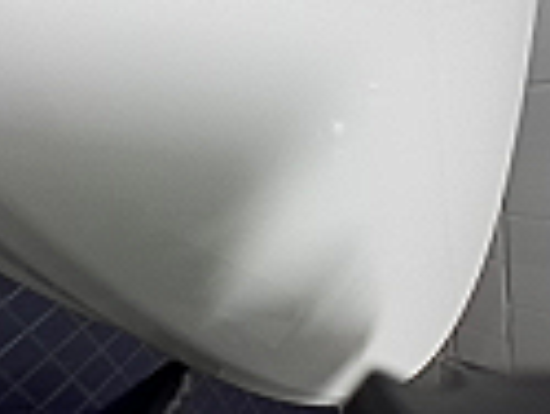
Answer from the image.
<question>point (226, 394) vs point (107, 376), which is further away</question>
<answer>point (226, 394)</answer>
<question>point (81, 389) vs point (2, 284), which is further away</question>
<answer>point (81, 389)</answer>
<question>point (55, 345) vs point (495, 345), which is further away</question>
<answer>point (495, 345)</answer>
